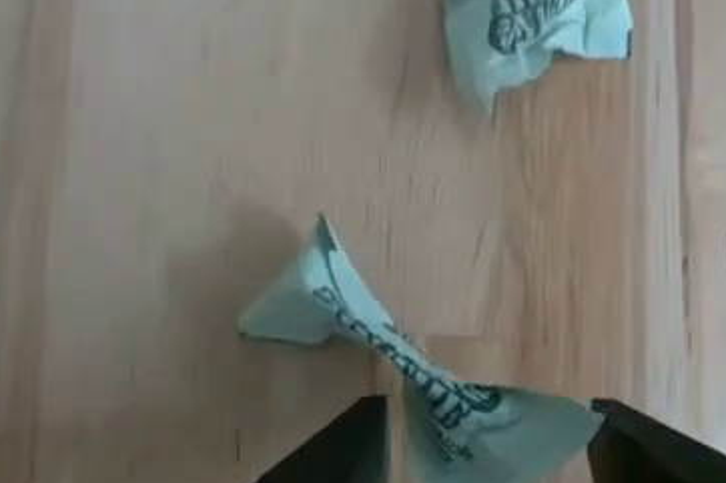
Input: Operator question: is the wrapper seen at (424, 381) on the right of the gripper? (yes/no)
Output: No
